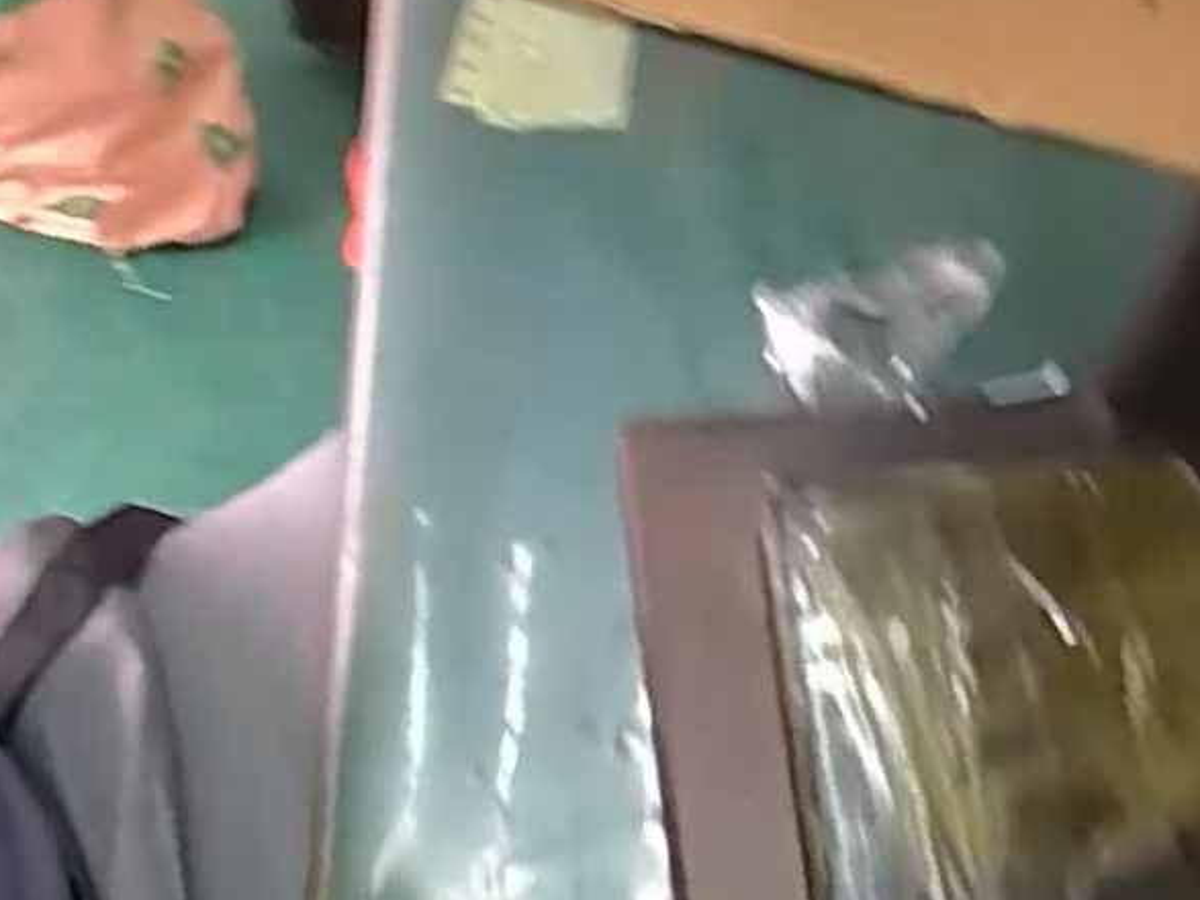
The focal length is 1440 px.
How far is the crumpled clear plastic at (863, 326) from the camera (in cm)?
43.6
